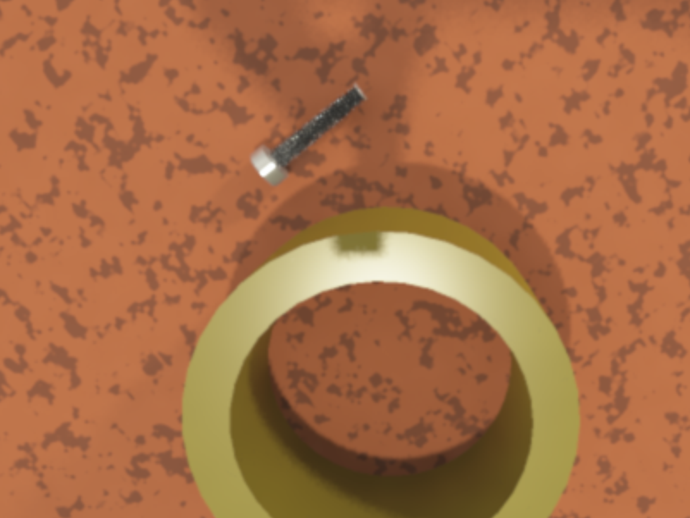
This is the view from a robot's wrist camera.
What's the spatial distance between the bolt at (303,138) and the surface at (474,104)?
A) 1 in
B) 2 in

B) 2 in

how far between the surface at (52,467) and the surface at (131,179)
A) 9 in
B) 6 in
C) 13 in
D) 4 in

D) 4 in

how far away is the bolt at (303,138) from the camera in this shot
A) 8 in
B) 17 in
C) 33 in

A) 8 in

depth from camera for the surface at (670,159)
A) 8 in
B) 6 in

A) 8 in

